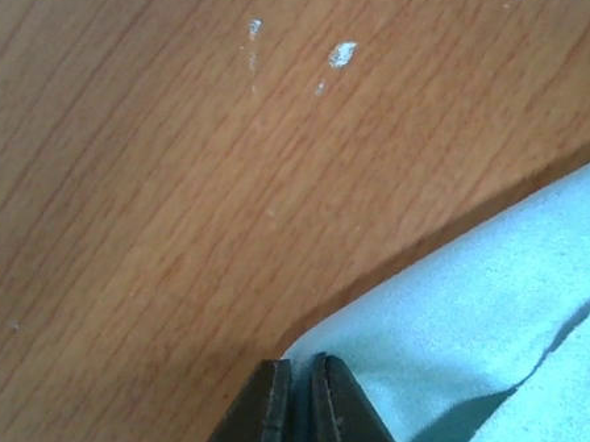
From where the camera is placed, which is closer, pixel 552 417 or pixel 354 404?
pixel 354 404

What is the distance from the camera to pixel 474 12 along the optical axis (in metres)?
0.099

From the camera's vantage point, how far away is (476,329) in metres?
0.094

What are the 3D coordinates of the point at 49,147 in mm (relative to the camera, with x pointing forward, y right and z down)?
(102, -49, -15)

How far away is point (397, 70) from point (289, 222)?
0.037m

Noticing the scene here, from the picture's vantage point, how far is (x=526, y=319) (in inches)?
3.72

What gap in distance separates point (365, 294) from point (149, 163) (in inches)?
1.93

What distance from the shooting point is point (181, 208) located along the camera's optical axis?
10.1 cm

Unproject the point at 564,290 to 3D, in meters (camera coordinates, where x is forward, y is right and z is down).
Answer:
(0.095, 0.049, 0.013)

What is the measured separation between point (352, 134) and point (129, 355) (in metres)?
0.061

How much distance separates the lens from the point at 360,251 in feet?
0.327

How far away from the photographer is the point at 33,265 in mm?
102

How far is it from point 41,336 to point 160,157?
0.139 feet

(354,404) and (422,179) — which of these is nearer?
(354,404)

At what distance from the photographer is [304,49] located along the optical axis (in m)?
0.101

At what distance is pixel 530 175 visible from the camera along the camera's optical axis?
0.323ft

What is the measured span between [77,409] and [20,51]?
0.073 metres

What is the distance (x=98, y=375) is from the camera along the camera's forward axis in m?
0.101

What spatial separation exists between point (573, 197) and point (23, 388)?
0.366 ft

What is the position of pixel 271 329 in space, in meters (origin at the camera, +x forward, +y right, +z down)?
(0.100, -0.004, 0.021)

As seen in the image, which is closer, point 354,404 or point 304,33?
point 354,404
